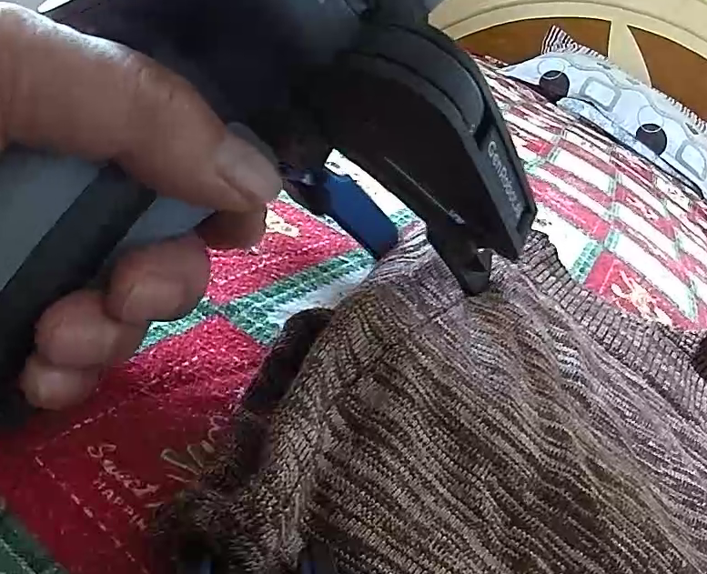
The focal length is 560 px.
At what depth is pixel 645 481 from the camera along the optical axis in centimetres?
16.7

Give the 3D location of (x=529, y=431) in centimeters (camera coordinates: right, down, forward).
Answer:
(5.3, 4.0, 15.8)

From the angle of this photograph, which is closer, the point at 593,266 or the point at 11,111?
the point at 11,111

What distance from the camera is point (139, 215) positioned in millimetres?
108

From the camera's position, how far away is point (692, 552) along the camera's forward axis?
5.67 inches

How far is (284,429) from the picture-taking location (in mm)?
114

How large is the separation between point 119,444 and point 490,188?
0.109 m

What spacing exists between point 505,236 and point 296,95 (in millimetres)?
62

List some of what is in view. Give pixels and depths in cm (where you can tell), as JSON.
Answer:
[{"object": "brown knit garment", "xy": [563, 482], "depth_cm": 14.7}, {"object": "cream headboard", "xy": [691, 27]}]

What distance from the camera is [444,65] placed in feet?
0.367

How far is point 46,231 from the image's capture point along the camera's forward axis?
95 millimetres

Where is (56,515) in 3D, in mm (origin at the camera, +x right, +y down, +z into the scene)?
(-65, 49, 104)

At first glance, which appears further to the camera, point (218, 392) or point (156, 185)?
point (218, 392)

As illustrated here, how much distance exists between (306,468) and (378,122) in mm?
77

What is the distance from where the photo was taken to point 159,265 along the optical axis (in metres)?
0.113

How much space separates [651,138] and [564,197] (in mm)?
960

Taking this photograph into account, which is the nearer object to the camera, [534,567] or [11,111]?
[11,111]

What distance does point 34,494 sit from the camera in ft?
0.347
